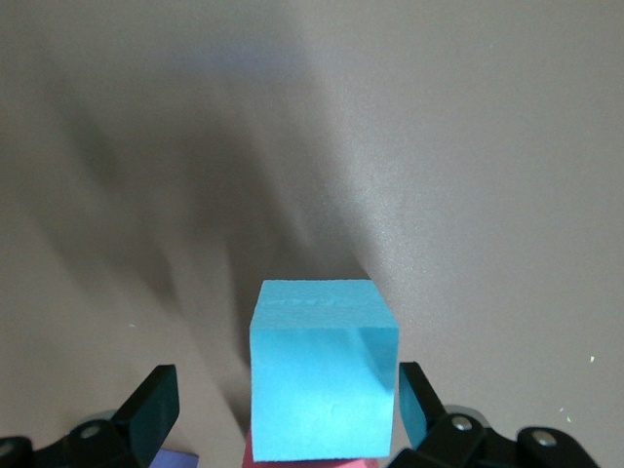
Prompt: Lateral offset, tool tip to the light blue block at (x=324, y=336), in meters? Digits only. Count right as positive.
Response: +0.015

